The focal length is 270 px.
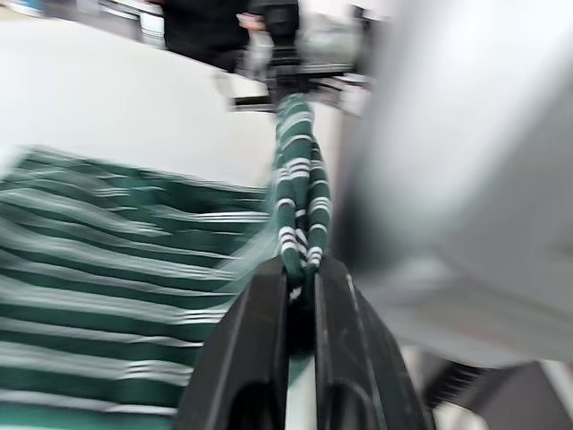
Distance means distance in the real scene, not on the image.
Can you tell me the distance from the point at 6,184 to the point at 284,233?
0.849 ft

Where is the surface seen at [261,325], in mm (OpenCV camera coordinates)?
(-7, 21, 61)

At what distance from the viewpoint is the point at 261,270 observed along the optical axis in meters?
0.08

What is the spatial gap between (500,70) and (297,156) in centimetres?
7.0

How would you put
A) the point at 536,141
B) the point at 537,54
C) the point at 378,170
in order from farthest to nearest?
the point at 378,170
the point at 536,141
the point at 537,54

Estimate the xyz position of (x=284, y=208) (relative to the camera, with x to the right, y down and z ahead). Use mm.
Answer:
(-3, -8, 89)

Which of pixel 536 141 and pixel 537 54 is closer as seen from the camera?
pixel 537 54

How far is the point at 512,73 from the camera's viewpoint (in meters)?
0.07

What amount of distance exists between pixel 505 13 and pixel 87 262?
22.3 centimetres

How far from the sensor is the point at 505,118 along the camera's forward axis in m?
0.09

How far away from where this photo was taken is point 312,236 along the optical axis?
3.27 inches

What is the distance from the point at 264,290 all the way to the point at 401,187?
81 millimetres

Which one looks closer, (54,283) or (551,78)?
(551,78)

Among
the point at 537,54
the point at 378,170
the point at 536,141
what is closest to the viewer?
the point at 537,54

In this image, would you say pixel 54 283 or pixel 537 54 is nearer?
pixel 537 54

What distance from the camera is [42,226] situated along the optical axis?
18.9cm

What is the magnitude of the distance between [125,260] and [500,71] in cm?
21.4

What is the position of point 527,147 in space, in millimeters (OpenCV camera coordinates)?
(81, -29, 93)

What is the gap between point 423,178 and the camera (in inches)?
5.17

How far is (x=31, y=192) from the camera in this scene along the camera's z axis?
20.7 cm

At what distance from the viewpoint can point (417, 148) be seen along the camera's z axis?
0.13 meters

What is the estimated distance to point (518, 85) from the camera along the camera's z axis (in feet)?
0.22
